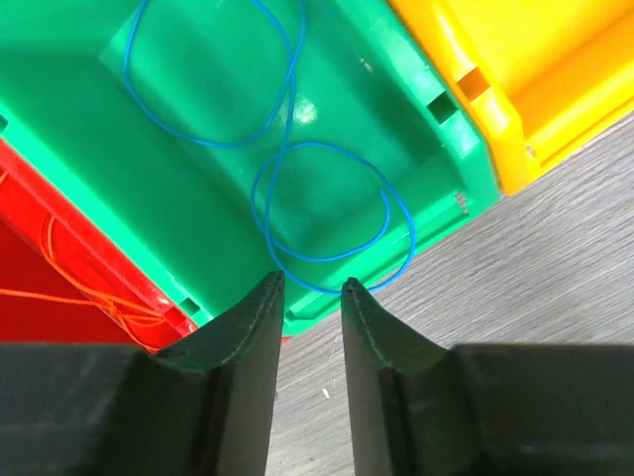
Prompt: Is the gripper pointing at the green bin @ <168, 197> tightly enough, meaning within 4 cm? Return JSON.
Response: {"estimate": false}

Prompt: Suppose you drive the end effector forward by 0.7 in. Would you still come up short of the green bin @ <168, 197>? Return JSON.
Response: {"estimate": true}

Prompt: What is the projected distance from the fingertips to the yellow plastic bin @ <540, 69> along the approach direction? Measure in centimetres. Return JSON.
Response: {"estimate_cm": 8.5}

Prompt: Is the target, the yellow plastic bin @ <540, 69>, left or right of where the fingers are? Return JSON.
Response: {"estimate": "right"}

